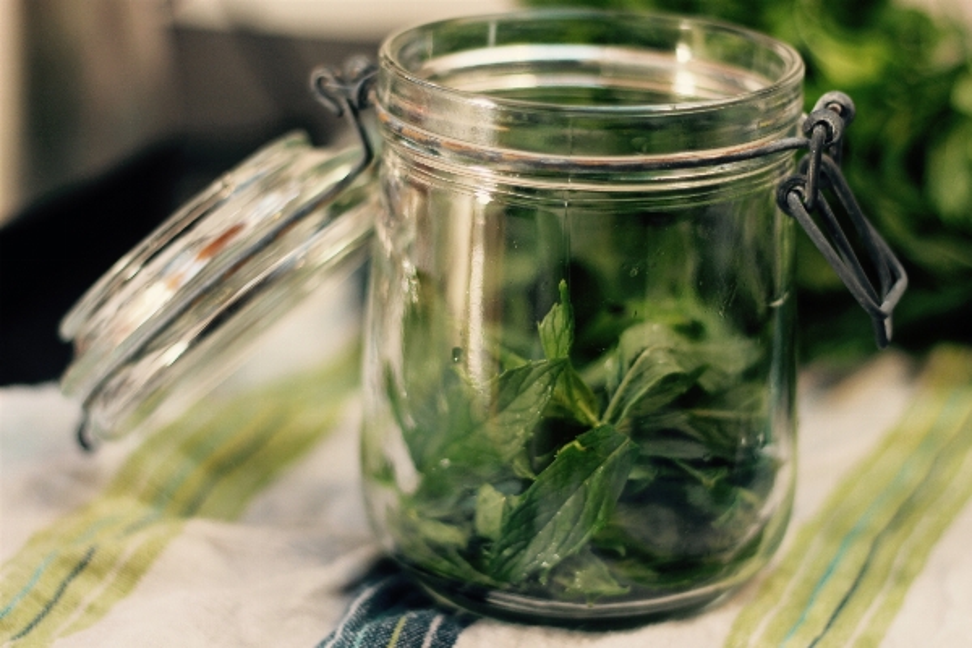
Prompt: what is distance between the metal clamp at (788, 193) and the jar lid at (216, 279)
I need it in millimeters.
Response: Just about 129 millimeters.

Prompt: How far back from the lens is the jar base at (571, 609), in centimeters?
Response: Its depth is about 35.3 centimeters.

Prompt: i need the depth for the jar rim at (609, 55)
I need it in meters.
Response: About 0.409 meters from the camera.

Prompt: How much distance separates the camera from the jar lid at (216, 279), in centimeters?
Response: The depth is 36.7 centimeters.

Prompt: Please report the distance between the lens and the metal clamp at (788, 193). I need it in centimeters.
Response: The metal clamp at (788, 193) sits about 34.3 centimeters away.

